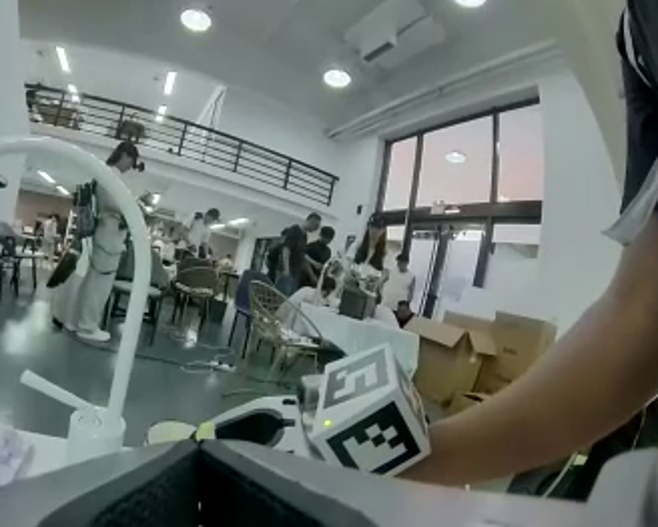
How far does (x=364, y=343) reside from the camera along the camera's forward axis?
1.795 m

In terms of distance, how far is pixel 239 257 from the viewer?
641.5 centimetres

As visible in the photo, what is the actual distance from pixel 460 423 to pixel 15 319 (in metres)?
2.724

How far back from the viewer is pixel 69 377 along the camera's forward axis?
1.118 metres

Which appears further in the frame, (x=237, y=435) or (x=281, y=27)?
(x=281, y=27)

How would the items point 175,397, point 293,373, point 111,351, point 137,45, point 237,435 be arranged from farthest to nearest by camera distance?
point 137,45
point 293,373
point 111,351
point 175,397
point 237,435

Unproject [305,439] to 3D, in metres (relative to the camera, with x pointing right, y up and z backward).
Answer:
(-0.010, -0.141, -0.225)

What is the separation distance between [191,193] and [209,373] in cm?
491.1

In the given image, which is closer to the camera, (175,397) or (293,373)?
(175,397)

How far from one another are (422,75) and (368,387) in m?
6.769

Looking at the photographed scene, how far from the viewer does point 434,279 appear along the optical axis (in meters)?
5.688

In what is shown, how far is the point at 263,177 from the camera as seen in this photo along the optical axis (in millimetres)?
6652

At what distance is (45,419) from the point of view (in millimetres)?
735

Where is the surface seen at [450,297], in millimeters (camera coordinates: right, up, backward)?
(2055, -536, -5368)

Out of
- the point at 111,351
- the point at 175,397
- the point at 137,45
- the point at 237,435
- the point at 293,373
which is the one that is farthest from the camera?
the point at 137,45

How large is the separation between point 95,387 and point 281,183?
246.40 inches

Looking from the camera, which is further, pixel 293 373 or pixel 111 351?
pixel 293 373

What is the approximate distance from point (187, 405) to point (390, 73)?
7.147m

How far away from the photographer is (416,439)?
0.199 metres

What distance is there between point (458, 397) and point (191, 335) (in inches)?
109.52

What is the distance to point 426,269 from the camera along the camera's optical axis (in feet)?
19.246

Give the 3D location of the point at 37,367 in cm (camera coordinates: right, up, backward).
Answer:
(-150.7, -55.8, -103.4)

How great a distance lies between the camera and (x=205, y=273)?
2.870m
